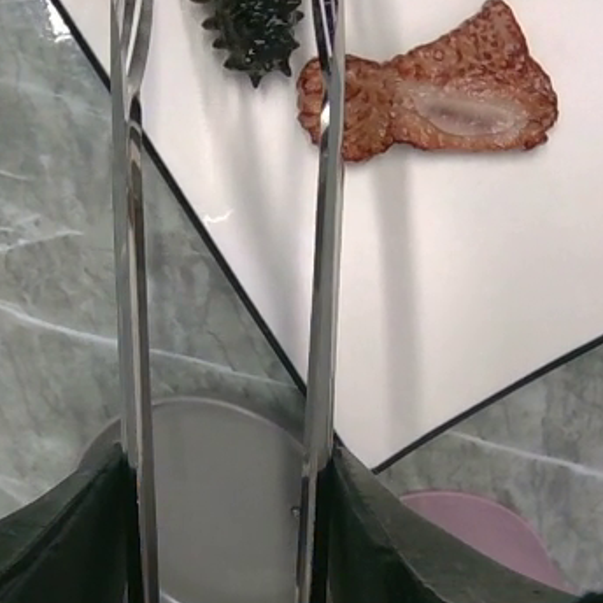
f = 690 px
The white plate at (554, 255) is positioned to the gripper's right.
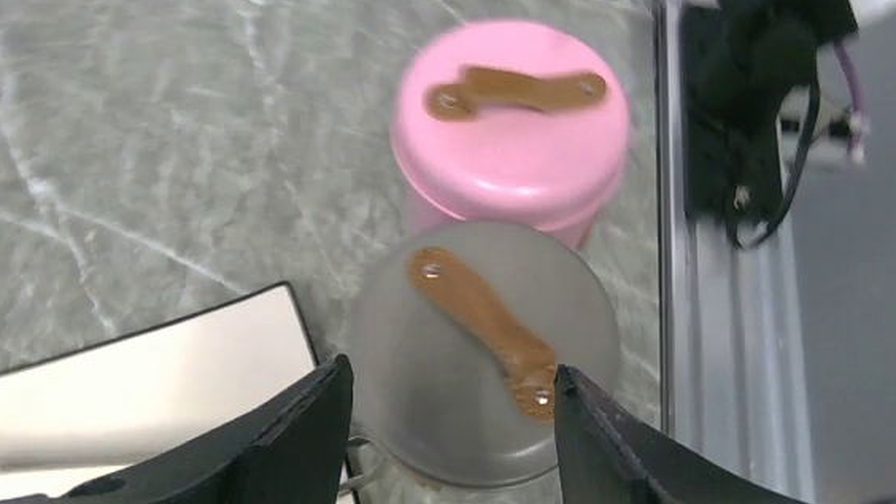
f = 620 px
The white tray at (145, 396) is positioned to the gripper's left.
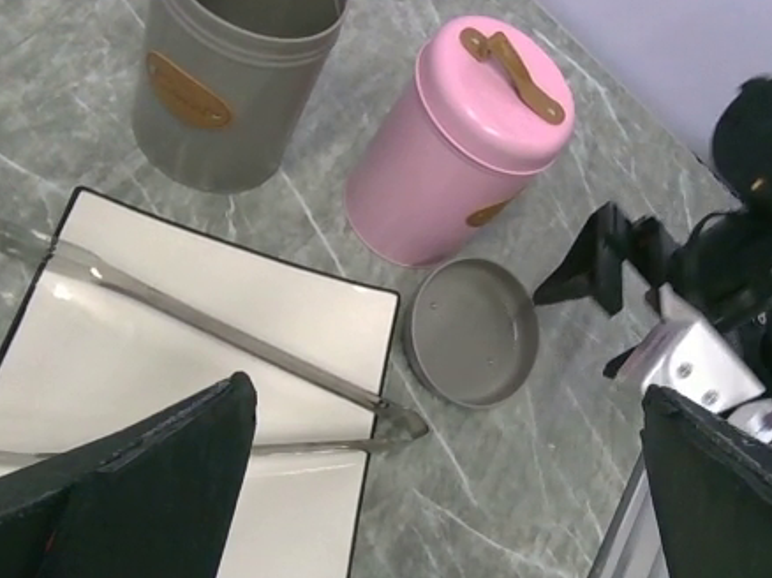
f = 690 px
The grey round tin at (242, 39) is positioned to the gripper's left.
